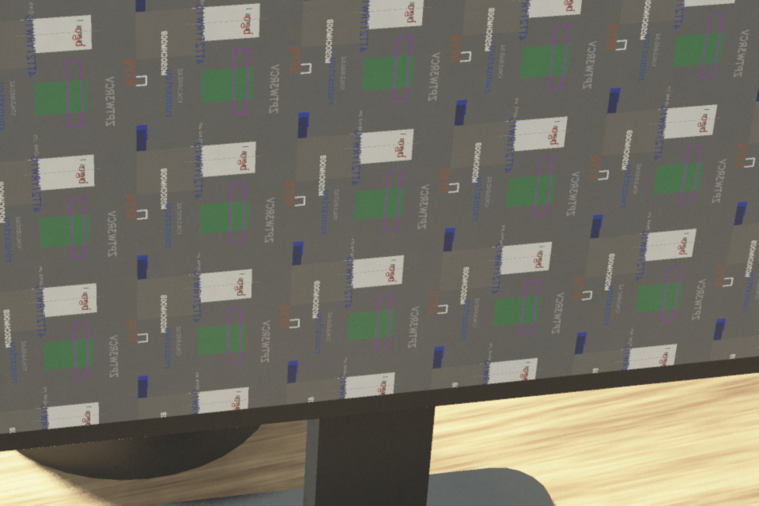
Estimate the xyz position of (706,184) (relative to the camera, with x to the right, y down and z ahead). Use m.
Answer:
(0.144, -0.030, 1.083)

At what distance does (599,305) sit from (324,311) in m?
0.128

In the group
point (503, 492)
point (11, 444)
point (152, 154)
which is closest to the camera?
point (152, 154)

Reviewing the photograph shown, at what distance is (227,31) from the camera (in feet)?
3.215

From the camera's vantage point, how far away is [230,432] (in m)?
1.290

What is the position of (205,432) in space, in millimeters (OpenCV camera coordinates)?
(-90, 93, 1275)

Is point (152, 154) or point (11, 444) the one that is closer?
point (152, 154)

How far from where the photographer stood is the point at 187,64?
98.5 centimetres

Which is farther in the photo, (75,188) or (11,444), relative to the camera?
(11,444)

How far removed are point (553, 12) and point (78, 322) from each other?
242mm

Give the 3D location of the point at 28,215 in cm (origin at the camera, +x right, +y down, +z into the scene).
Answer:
(-14.5, -1.5, 101.4)

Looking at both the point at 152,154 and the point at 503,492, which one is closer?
the point at 152,154

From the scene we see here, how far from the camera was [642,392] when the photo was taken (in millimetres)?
1356

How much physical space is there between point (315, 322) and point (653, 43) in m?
0.193

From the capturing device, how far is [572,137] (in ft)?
3.446

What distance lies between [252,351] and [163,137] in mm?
126

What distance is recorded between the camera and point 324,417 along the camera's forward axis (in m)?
1.120

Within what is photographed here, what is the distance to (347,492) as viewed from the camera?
1.166 metres

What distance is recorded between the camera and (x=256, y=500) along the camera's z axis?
1257 mm

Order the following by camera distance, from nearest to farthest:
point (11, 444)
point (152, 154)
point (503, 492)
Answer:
point (152, 154), point (11, 444), point (503, 492)

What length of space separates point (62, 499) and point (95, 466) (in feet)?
0.080

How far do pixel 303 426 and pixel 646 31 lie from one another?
14.93 inches

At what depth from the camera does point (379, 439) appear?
1.149 m
